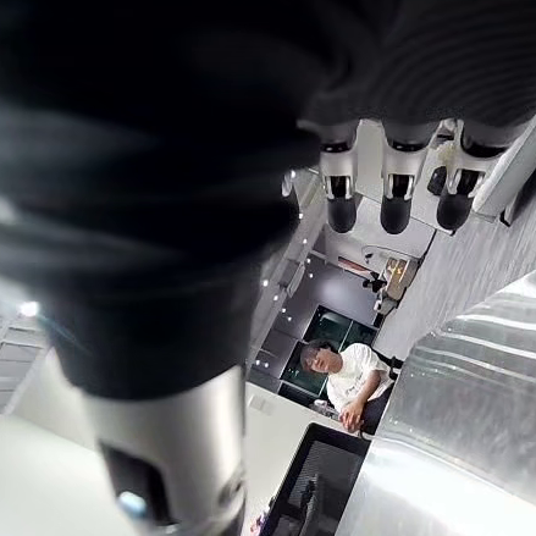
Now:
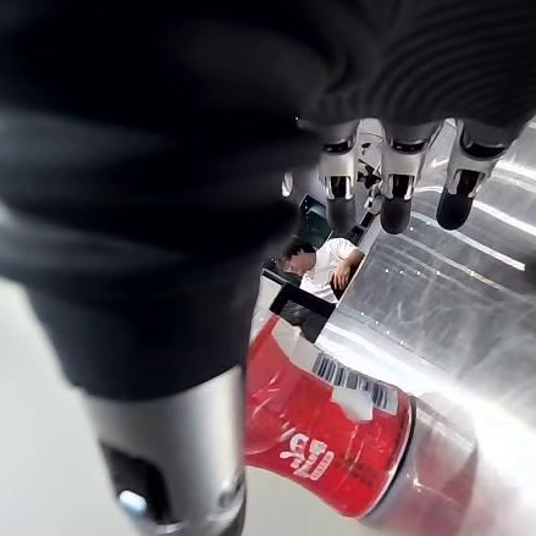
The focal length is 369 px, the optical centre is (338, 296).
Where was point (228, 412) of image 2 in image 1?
on the gripper
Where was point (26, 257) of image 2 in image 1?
on the gripper
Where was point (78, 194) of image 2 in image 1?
on the gripper
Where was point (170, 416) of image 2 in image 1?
on the gripper
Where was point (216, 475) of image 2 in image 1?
on the gripper
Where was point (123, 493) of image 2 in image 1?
on the gripper
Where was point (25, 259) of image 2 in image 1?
on the gripper
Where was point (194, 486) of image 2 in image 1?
on the gripper
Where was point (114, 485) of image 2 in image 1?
on the gripper
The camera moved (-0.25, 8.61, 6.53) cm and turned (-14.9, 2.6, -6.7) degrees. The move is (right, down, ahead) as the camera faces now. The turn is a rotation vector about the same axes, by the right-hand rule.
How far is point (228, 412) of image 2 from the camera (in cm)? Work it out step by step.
In image 1: it moves with the camera, so can't triangulate
Depth by eye: about 7.4 cm
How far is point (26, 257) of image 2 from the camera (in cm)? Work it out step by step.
In image 1: it moves with the camera, so can't triangulate
Depth by eye: about 5.2 cm
